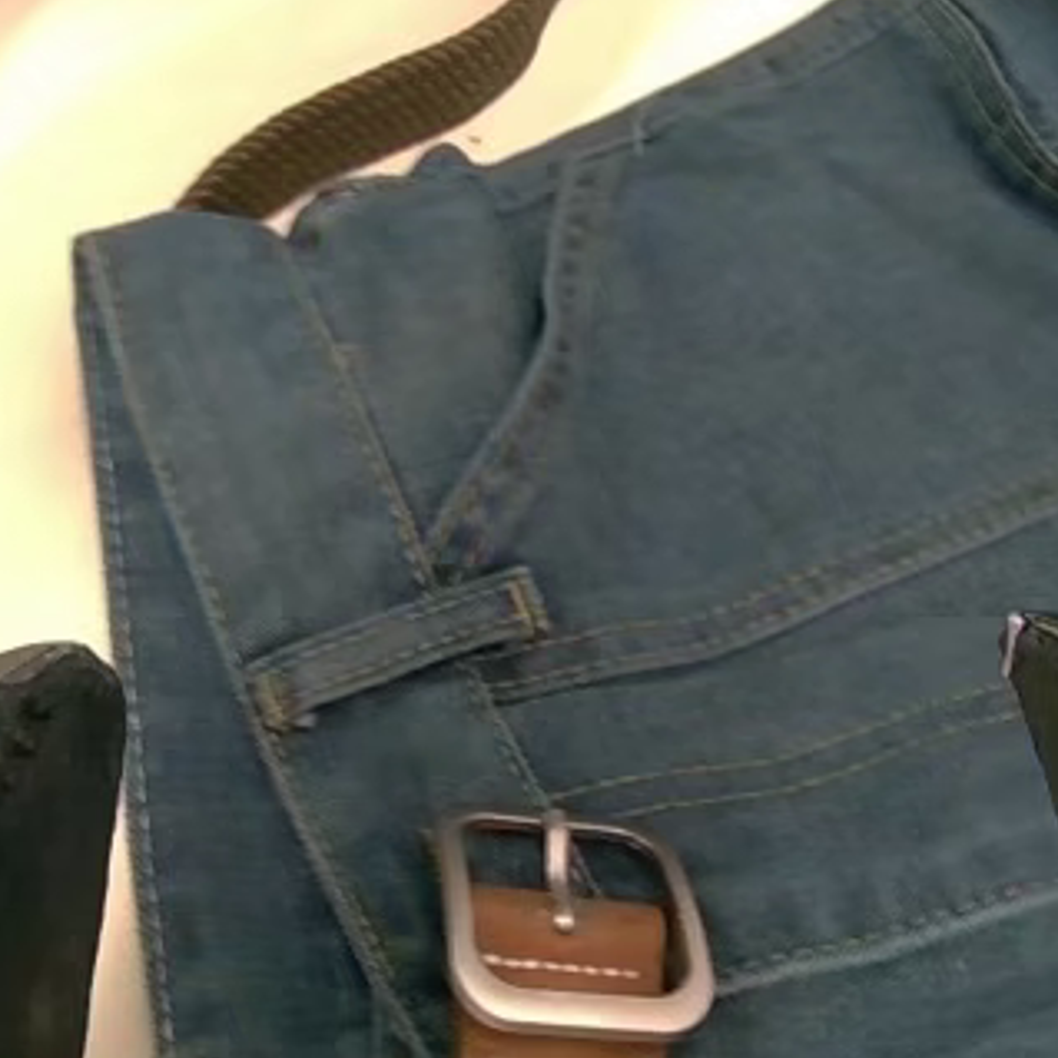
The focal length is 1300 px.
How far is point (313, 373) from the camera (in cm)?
27.2
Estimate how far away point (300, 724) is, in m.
0.230
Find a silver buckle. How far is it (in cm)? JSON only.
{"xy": [512, 1009], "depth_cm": 18.3}
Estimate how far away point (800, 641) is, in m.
0.250
